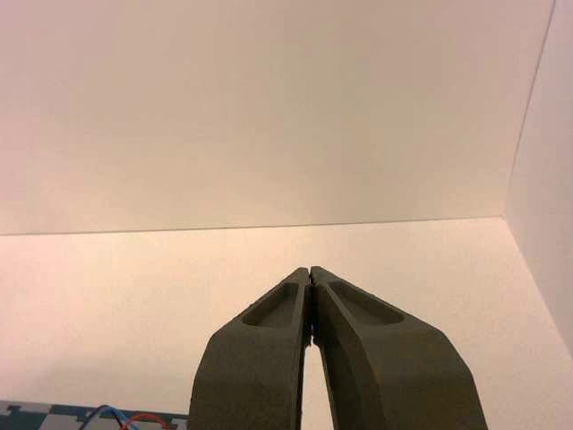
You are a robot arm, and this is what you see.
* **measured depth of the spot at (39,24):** 548 mm
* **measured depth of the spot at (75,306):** 638 mm
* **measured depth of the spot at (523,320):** 514 mm
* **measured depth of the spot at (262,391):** 69 mm
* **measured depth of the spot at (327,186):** 665 mm
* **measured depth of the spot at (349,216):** 698 mm
